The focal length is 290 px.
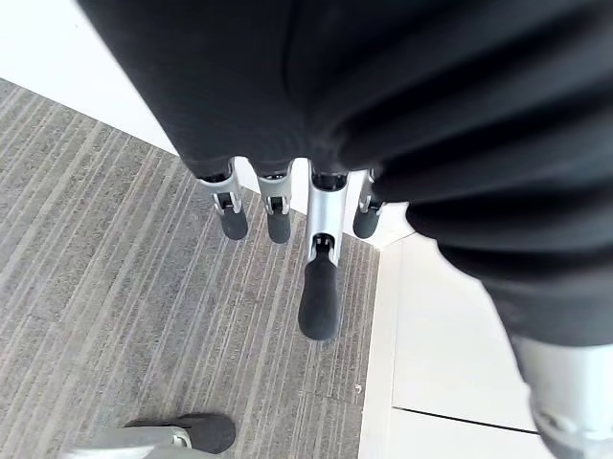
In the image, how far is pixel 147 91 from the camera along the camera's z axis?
6.4 centimetres

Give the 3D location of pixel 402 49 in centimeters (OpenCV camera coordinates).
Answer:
(1.4, -3.1, 4.7)

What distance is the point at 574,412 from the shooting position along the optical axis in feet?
0.25

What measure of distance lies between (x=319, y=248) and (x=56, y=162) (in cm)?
70.0

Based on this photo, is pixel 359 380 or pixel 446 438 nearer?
pixel 446 438

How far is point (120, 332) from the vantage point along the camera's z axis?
517 mm

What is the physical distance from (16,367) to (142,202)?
0.34m

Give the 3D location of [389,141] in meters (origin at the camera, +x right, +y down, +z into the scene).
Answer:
(0.016, -0.021, 0.062)

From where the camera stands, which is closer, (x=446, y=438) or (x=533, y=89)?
(x=533, y=89)

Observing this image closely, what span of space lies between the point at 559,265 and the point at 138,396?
62.0cm

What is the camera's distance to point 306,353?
650 millimetres

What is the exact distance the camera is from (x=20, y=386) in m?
0.43

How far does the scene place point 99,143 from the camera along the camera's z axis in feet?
2.04

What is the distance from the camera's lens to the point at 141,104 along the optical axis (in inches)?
22.08

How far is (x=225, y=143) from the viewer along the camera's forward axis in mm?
82

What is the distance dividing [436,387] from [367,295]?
0.28 meters

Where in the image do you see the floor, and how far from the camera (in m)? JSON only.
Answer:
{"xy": [97, 249], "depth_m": 0.548}

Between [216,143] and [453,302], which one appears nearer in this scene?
[216,143]
